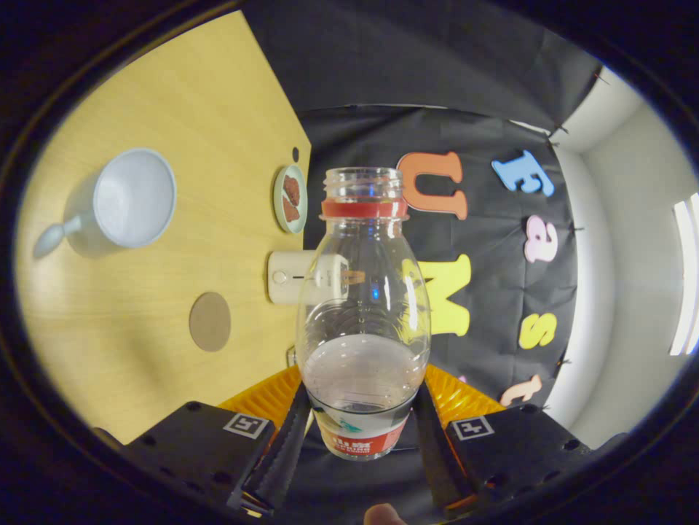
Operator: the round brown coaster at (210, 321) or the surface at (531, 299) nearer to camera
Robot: The round brown coaster at (210, 321)
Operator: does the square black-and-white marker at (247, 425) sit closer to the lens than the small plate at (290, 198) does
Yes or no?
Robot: Yes
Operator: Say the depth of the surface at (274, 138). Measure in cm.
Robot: 61.9cm
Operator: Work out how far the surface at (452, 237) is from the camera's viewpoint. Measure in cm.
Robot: 87.6cm
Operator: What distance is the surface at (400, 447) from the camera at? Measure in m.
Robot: 0.781m
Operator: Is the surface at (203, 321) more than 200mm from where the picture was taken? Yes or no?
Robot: Yes
